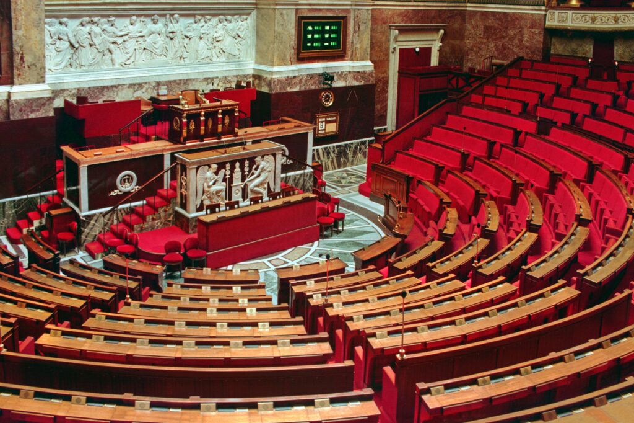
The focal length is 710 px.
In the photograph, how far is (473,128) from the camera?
1242cm

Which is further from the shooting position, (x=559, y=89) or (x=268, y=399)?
(x=559, y=89)

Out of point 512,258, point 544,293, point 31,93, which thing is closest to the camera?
point 544,293

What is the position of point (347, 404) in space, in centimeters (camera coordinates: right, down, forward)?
(19, 120, 445)

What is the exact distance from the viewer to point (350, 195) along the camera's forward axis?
496 inches

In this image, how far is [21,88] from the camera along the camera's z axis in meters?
9.87

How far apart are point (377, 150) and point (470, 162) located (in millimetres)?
2019

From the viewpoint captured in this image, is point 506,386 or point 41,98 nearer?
point 506,386

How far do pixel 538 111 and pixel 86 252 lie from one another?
7690 mm

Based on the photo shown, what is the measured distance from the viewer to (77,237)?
9.70 meters

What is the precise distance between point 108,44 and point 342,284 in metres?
6.42

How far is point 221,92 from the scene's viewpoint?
39.8ft

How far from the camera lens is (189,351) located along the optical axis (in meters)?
5.14

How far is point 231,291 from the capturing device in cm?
707

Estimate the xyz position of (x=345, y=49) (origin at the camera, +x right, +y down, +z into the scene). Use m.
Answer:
(0.54, -3.11, 13.75)

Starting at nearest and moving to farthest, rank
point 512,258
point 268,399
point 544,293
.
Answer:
point 268,399 → point 544,293 → point 512,258

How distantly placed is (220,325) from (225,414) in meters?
1.57

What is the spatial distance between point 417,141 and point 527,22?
4301mm

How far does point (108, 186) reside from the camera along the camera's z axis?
995 cm

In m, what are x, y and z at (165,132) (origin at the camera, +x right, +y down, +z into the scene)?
(-2.39, -1.24, 11.20)

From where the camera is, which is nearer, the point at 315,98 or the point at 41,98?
the point at 41,98

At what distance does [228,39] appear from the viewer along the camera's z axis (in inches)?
507

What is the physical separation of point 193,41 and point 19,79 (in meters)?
3.37
